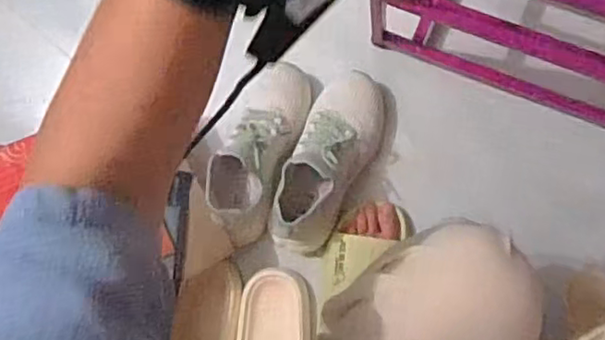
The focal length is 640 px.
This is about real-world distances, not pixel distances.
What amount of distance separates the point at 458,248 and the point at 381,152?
45.8 centimetres

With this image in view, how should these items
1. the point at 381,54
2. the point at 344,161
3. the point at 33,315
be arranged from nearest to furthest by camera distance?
the point at 33,315 → the point at 344,161 → the point at 381,54

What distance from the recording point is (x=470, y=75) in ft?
2.987

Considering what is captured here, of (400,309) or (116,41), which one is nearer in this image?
(116,41)

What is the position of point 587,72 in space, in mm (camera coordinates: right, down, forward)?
(357, -122, 791)

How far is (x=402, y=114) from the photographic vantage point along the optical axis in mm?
970

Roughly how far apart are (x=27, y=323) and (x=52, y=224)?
0.047 m

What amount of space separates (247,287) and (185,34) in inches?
24.99

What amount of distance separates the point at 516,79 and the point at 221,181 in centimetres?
43.1

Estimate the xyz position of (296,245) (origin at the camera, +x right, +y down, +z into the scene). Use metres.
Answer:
(-0.008, 0.105, 0.885)

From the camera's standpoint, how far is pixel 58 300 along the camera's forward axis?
11.07 inches

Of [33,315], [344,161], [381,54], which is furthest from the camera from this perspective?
[381,54]

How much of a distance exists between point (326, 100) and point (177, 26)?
58.4 centimetres

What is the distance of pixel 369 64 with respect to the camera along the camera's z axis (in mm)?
949

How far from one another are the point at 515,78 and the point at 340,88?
24.6 centimetres

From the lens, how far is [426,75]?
3.100 feet

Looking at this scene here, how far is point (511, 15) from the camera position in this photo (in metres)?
0.901

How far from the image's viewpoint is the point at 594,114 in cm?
82.0

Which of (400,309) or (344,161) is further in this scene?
(344,161)

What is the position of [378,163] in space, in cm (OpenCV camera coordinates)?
(10.5, -0.8, 88.1)

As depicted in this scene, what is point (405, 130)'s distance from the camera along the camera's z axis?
98.1cm

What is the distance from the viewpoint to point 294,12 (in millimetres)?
306

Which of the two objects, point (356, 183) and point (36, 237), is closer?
point (36, 237)
